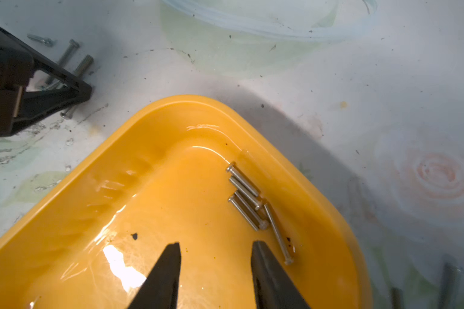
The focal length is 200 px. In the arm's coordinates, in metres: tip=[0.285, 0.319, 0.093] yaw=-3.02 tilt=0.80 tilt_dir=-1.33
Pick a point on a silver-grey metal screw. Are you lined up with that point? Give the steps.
Silver-grey metal screw: pixel (289, 260)
Where the gripper would land, going straight down: (222, 233)
Error right in the image: about 0.050 m
Error up in the image: about -0.016 m
Image right, in the arm's axes = (cos(yaw), sin(yaw)) = (cos(-3.02), sin(-3.02)) = (-0.993, -0.121)
Image up, in the arm's axes = (-sin(yaw), cos(yaw)) = (0.121, -0.993)
Move = error right * image right + error up * image up = 0.050 * (-0.993, -0.121) + (-0.016) * (0.121, -0.993) = (-0.052, 0.010) m
Target = tip + move = (0.285, 0.319) + (-0.052, 0.010) = (0.233, 0.329) m
Length of the move = sqrt((-0.052)^2 + 0.010^2) = 0.053 m
Lined up (within 0.02 m)? 0.053 >= 0.02, so no
